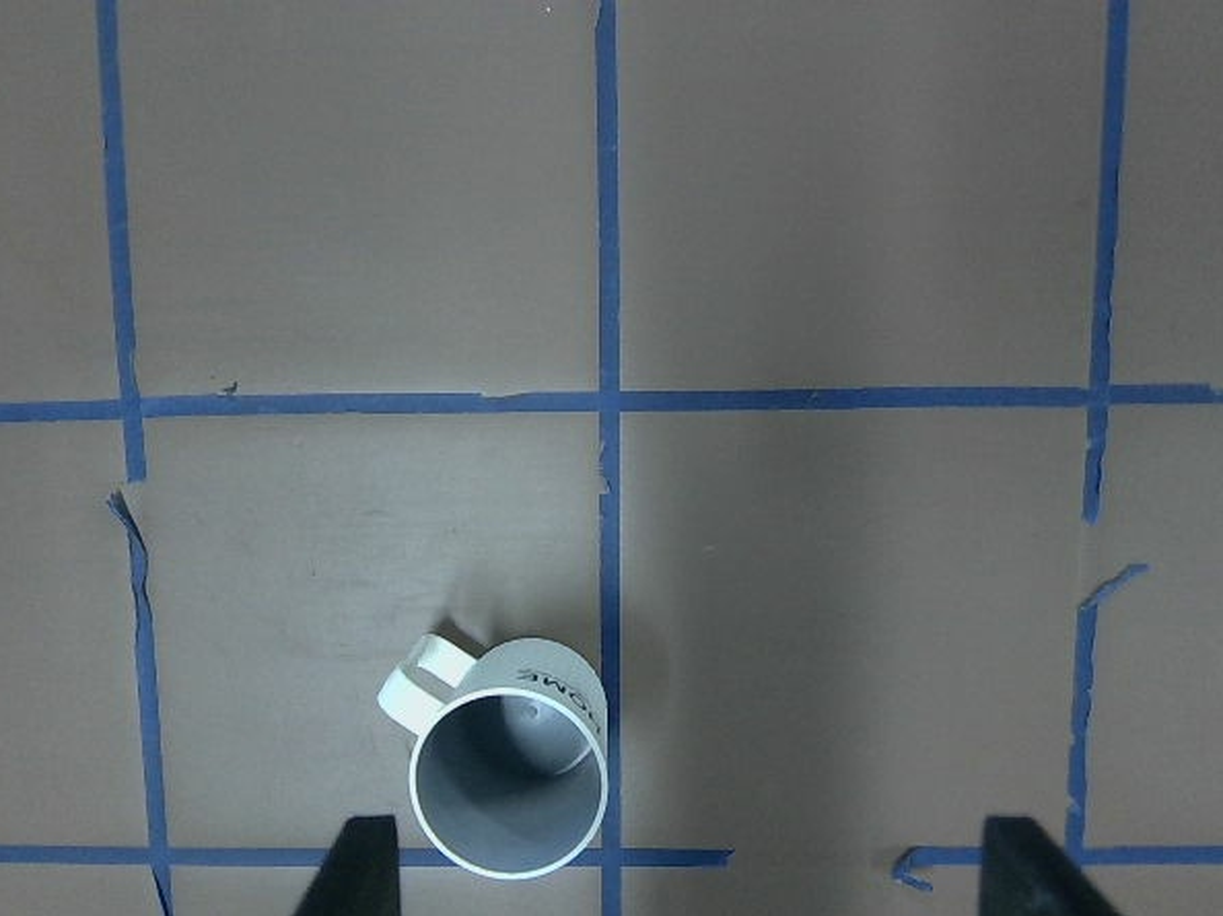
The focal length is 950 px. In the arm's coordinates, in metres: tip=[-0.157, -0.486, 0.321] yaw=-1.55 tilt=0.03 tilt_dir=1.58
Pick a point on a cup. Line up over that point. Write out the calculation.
Cup: at (511, 783)
Going straight down, the gripper lands at: (650, 544)
Offset right in the image ≈ -0.071 m
Offset up in the image ≈ -0.119 m
Image right, in the arm's axes = (cos(yaw), sin(yaw)) = (cos(-1.55), sin(-1.55)) = (0.021, -1.000)
Image up, in the arm's axes = (-sin(yaw), cos(yaw)) = (1.000, 0.021)
Move = offset right · image right + offset up · image up = -0.071 · (0.021, -1.000) + (-0.119) · (1.000, 0.021) = (-0.120, 0.069) m
New position = tip + move = (-0.157, -0.486) + (-0.120, 0.069) = (-0.277, -0.417) m
Length of the move = √((-0.120)² + 0.069²) = 0.138 m
Already lined up (within 0.02 m)? 0.138 ≥ 0.02, so no
